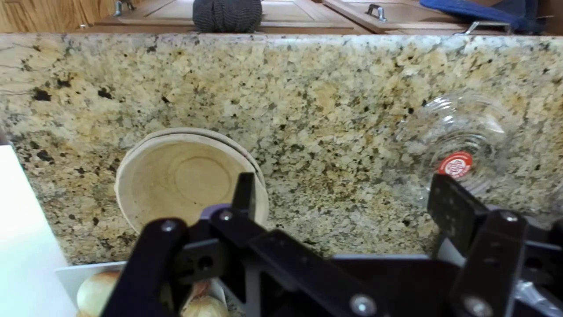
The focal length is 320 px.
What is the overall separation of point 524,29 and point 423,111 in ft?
0.944

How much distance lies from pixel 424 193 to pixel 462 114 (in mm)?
155

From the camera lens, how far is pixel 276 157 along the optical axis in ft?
1.692

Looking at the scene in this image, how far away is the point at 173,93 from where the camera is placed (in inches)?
17.61

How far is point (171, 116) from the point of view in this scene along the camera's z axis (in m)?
0.464

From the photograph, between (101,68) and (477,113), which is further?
(477,113)

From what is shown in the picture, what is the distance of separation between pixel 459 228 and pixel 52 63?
1.580ft

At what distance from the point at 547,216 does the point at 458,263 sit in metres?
0.227

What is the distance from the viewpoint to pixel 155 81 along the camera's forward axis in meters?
0.436

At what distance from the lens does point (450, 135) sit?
0.513 metres

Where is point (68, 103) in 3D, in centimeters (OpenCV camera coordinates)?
(-29.2, -7.5, 43.8)

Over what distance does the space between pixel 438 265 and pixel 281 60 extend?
38.4 cm

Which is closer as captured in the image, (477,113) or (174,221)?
(174,221)

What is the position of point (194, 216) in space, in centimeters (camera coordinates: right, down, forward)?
(-14.5, 9.3, 52.4)

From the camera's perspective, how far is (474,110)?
0.499 m

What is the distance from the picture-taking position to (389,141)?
1.704ft

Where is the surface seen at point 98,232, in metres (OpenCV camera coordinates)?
(-0.315, 0.125, 0.549)

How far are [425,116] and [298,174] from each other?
218 mm

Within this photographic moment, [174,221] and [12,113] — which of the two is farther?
[12,113]

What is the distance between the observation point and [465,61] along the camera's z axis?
46.4 cm

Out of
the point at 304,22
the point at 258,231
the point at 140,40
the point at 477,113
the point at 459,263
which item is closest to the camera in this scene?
the point at 258,231

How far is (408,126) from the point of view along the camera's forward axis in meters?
0.508

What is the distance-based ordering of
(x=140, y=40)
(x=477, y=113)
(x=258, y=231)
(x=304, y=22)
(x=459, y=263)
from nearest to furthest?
1. (x=258, y=231)
2. (x=140, y=40)
3. (x=477, y=113)
4. (x=459, y=263)
5. (x=304, y=22)
